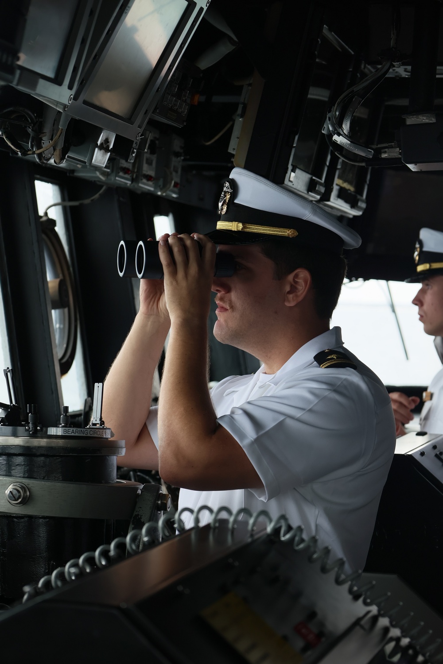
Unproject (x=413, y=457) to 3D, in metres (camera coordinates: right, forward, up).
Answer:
(0.52, 1.82, -0.34)

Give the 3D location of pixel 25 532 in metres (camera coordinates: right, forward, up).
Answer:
(-0.34, 1.16, -0.35)

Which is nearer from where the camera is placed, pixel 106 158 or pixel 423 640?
pixel 423 640

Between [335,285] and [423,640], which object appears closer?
[423,640]

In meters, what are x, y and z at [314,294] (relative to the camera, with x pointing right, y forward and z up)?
(0.23, 1.63, 0.09)

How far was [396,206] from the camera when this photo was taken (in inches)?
178

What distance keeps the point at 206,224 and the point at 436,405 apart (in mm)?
2186

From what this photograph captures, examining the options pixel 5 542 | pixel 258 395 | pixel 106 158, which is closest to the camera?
pixel 5 542

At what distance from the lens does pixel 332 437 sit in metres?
1.31

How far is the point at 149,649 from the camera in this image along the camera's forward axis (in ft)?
1.86

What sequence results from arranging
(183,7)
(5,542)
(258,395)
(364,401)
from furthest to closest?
1. (183,7)
2. (258,395)
3. (364,401)
4. (5,542)

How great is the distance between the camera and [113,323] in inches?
160

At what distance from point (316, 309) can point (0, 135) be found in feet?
4.60

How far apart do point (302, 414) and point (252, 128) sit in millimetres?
2026

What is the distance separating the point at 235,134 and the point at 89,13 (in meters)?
1.39

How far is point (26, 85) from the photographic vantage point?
5.90 ft

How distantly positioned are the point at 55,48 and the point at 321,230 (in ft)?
2.88

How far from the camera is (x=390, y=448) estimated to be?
1.47 m

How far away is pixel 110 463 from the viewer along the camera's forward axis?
1.25 m

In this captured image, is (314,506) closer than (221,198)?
Yes

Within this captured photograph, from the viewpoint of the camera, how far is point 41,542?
1.16 metres

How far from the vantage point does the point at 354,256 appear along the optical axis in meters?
4.43

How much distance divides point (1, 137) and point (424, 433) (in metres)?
2.11
